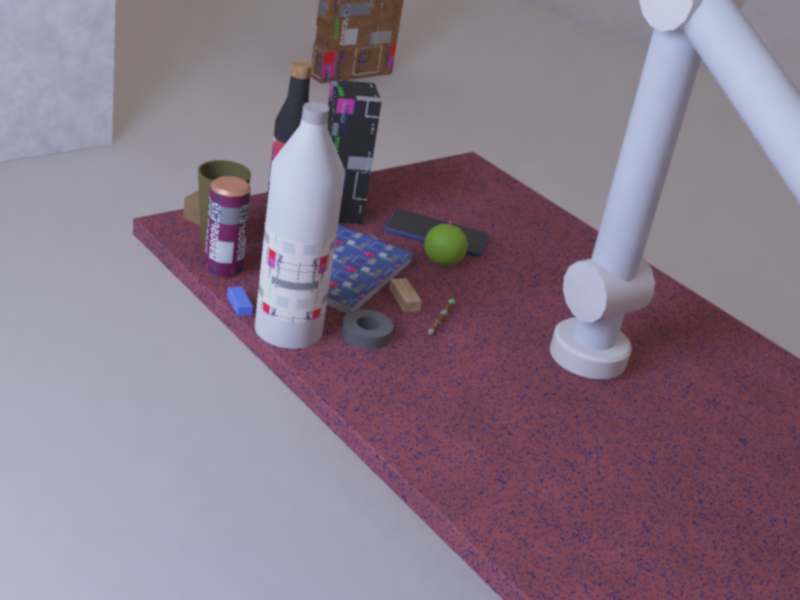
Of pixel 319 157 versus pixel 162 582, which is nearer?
pixel 319 157

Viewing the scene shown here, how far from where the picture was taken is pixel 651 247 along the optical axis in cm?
331.3

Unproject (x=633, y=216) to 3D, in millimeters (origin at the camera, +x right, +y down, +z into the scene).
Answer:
(285, -102, 1371)

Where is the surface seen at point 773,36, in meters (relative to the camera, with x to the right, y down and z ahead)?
(1.539, -1.086, 4.628)

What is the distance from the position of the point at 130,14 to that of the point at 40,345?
7.271 feet

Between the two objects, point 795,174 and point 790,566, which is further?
point 790,566

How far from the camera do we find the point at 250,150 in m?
3.447

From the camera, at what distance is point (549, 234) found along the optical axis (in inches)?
71.28

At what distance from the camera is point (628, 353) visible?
4.862 ft

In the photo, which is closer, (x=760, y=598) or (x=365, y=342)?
(x=760, y=598)

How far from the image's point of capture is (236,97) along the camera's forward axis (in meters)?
3.779

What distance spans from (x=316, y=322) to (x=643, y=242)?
1.386 ft

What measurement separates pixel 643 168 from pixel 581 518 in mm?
420

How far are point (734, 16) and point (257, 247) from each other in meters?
0.745

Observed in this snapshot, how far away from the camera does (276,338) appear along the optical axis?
4.666 feet

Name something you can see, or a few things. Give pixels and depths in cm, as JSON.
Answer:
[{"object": "block", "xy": [240, 301], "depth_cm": 147.3}, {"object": "bottle", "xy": [300, 234], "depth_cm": 134.1}]

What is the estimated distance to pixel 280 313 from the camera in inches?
55.19

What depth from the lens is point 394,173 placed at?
1914 millimetres
